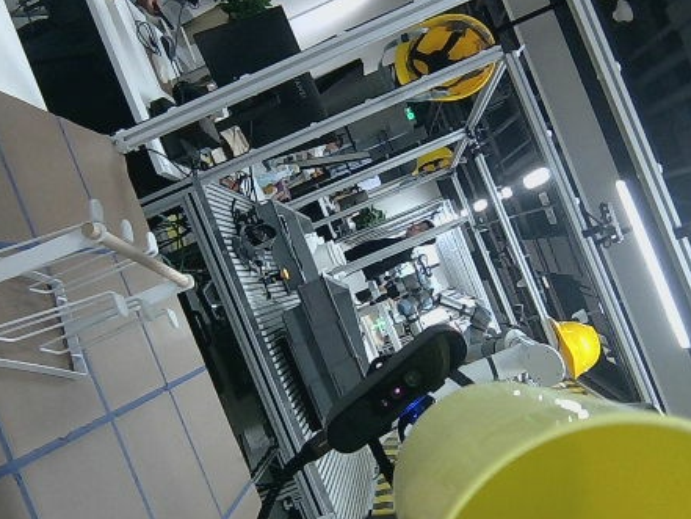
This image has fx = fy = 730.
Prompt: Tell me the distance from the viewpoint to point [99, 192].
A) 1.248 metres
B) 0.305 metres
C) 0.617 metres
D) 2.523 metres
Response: A) 1.248 metres

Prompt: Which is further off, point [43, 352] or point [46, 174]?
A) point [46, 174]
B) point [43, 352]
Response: A) point [46, 174]

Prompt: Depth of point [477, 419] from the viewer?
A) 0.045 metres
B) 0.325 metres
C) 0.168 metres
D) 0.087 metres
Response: C) 0.168 metres

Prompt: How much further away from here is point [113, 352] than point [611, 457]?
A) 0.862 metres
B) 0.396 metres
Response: A) 0.862 metres

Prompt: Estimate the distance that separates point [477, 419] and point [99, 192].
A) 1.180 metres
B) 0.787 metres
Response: A) 1.180 metres

